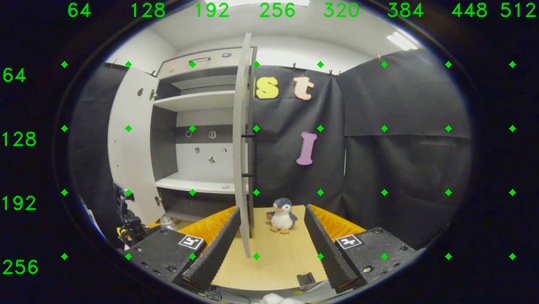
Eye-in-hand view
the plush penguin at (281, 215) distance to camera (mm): 674
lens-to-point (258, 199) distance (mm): 1015
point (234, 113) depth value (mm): 243
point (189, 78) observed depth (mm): 495
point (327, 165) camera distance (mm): 1038
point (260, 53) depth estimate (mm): 937
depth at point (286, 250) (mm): 512
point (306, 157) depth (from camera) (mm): 1017
